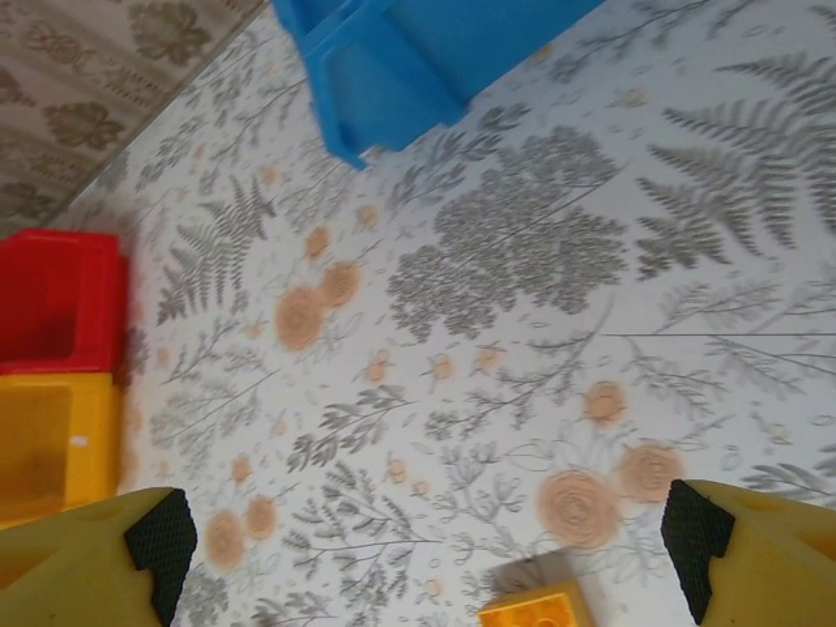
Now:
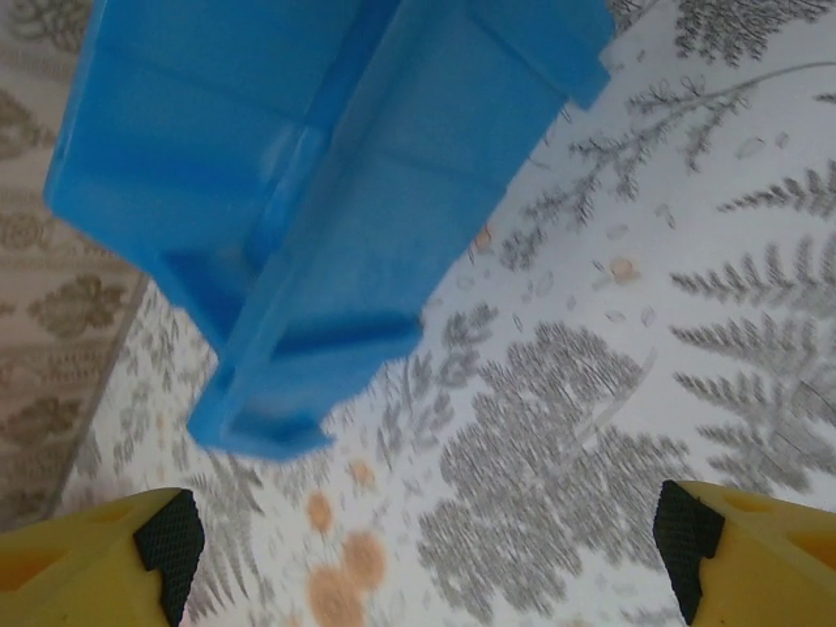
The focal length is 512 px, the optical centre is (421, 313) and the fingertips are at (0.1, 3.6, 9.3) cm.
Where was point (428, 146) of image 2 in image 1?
out of view
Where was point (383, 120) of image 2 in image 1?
out of view
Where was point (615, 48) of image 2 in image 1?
out of view
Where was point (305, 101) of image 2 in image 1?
out of view
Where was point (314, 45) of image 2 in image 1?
out of view
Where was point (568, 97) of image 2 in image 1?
out of view
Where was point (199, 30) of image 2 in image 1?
out of view
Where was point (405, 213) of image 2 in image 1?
out of view
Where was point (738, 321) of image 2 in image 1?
[696, 148]
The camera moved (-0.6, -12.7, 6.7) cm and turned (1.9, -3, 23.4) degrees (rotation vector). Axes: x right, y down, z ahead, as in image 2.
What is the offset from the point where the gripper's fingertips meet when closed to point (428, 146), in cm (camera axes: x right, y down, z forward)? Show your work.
Same point in image 1: out of view, so can't triangulate
Depth by eye ≈ 15.9 cm
Right of the camera = (x - centre x) × depth / focal length = (428 - 421) × 15.9 / 512 = 0.2 cm
Down from the camera = (y - centre y) × depth / focal length = (146 - 313) × 15.9 / 512 = -5.2 cm
Offset = (right, down, depth) - fingertips = (0.2, -5.2, 15.9) - (0.1, 3.6, 9.3) = (0.1, -8.8, 6.6) cm
Between the fingers? no
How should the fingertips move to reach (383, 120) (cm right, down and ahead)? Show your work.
Same point in image 1: out of view, so can't triangulate
Depth by eye ≈ 13.6 cm
Right of the camera = (x - centre x) × depth / focal length = (383 - 421) × 13.6 / 512 = -1.0 cm
Down from the camera = (y - centre y) × depth / focal length = (120 - 313) × 13.6 / 512 = -5.1 cm
Offset = (right, down, depth) - fingertips = (-1.0, -5.1, 13.6) - (0.1, 3.6, 9.3) = (-1.1, -8.7, 4.3) cm
Between the fingers? no
